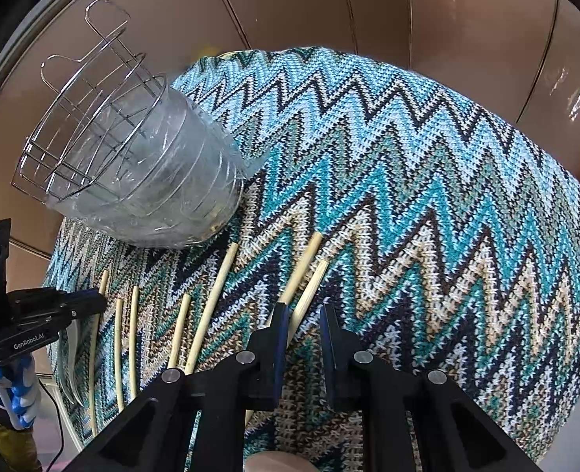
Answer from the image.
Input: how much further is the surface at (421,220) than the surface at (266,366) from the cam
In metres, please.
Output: 0.053
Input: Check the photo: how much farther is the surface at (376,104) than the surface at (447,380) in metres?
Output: 0.114
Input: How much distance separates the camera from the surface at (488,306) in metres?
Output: 0.096
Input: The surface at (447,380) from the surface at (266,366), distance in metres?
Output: 0.061
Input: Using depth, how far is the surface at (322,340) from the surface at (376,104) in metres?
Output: 0.180
